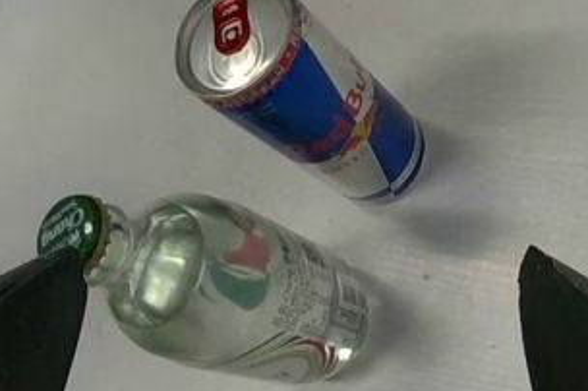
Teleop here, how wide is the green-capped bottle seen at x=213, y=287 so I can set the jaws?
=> 59 mm.
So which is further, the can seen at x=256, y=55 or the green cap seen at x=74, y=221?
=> The can.
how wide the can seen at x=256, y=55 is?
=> 49 mm.
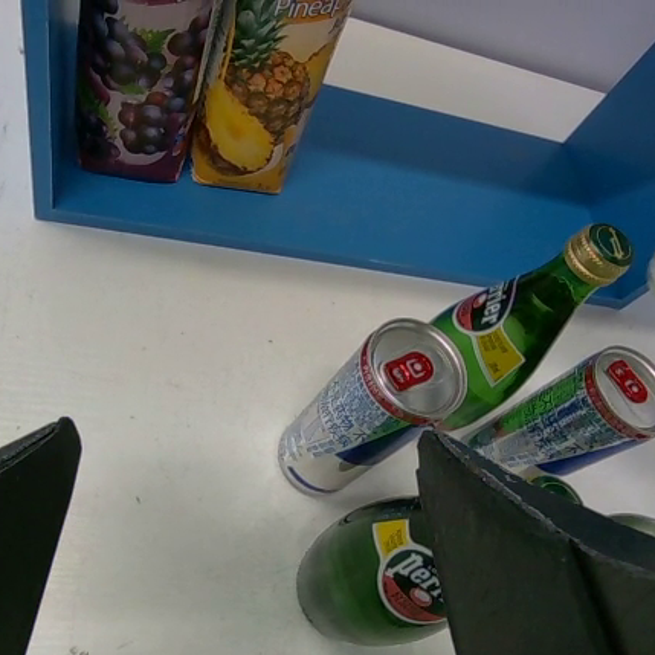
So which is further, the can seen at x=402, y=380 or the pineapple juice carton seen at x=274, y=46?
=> The pineapple juice carton.
